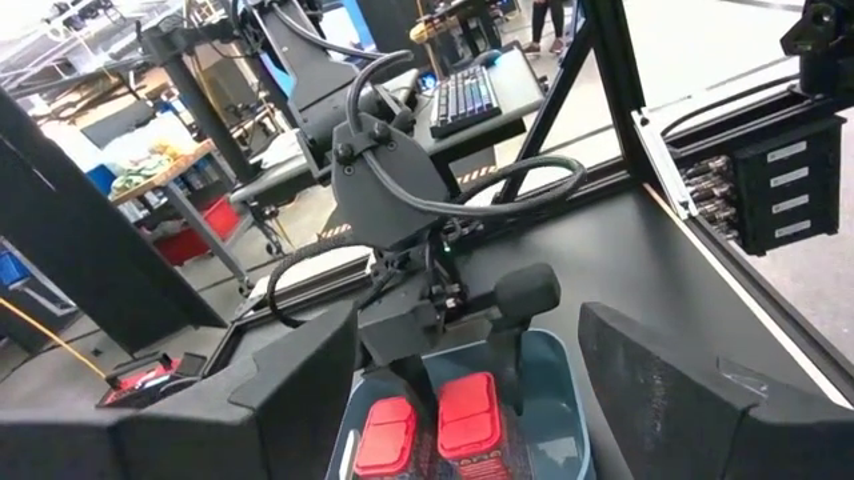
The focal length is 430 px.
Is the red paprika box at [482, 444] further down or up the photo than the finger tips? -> down
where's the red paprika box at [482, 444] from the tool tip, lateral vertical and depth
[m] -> right by 0.025, down by 0.177 and forward by 0.136
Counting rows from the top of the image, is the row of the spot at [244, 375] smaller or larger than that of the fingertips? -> larger
